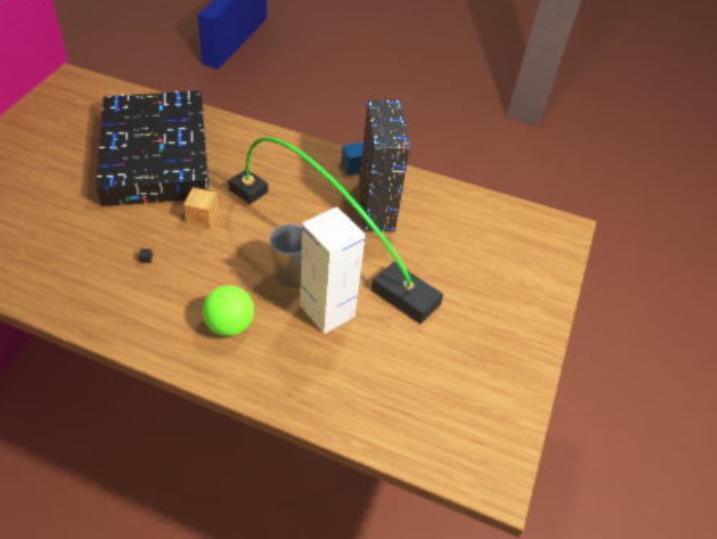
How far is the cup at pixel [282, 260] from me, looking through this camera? 1.19m
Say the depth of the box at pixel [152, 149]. 1.40m
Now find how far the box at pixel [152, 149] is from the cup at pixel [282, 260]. 0.42m
